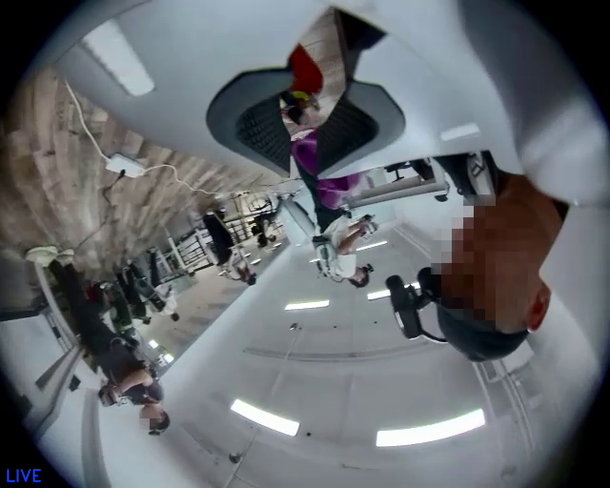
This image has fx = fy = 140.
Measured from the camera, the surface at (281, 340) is 3.5 m away.
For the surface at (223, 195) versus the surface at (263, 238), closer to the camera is the surface at (223, 195).
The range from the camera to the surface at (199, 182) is 1.1 m.
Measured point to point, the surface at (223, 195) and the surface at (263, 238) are 2.1 m apart.
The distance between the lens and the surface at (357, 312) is 3.7 m.
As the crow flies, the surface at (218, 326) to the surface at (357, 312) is 3.7 m.
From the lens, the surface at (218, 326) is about 3.0 m away.
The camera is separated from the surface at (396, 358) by 2.0 m.
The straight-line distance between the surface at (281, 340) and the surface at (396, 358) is 2.8 m.
